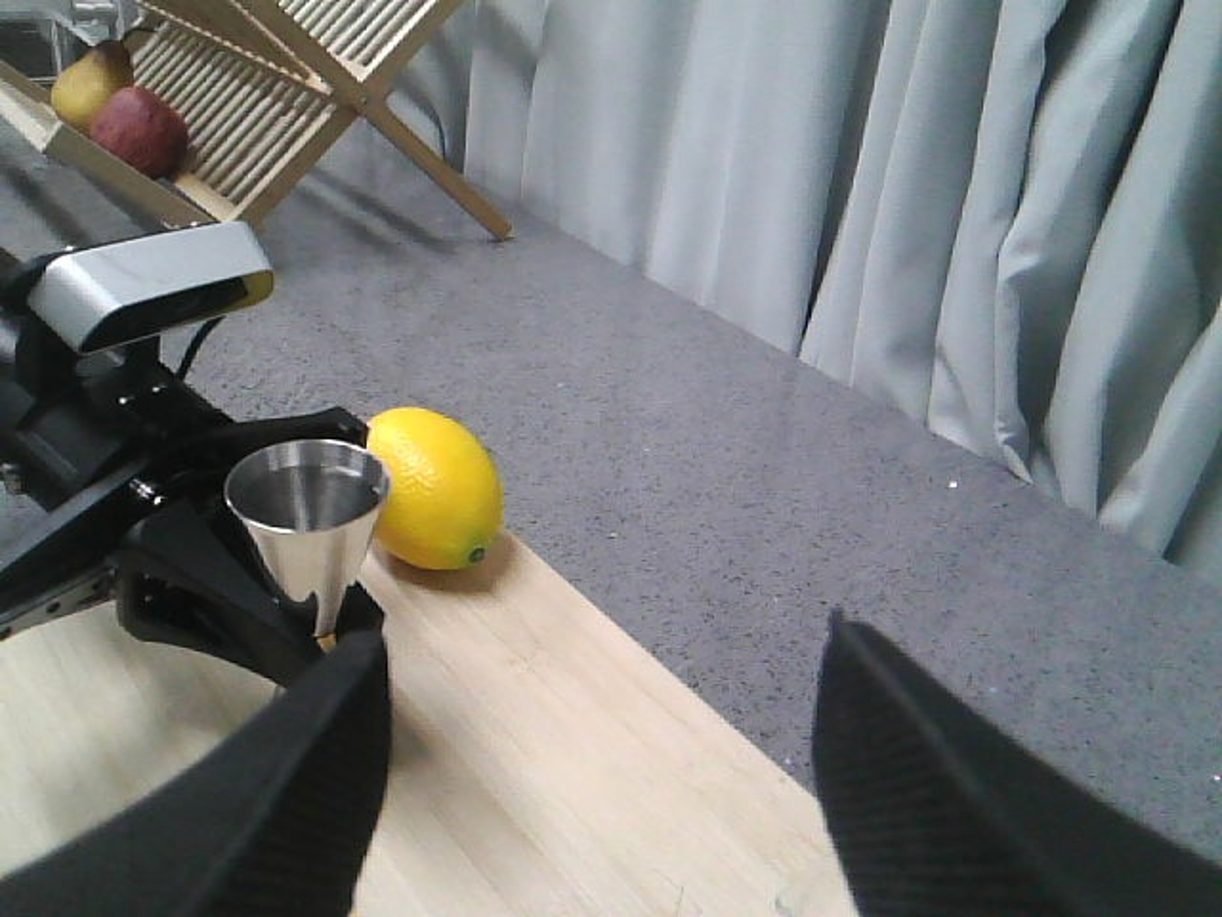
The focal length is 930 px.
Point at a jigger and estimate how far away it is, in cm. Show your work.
Pixel: (308, 497)
Edge pixels: (262, 560), (387, 487)
Size in pixels = sqrt((387 - 262)^2 + (560 - 487)^2) = 145 px
Physical size: about 4.2 cm
Depth = focal length * physical size / size in pixels = 930 * 4.2 / 145 = 26.9 cm
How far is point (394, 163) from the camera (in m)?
1.065
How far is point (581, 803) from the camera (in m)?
0.339
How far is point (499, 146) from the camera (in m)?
0.971
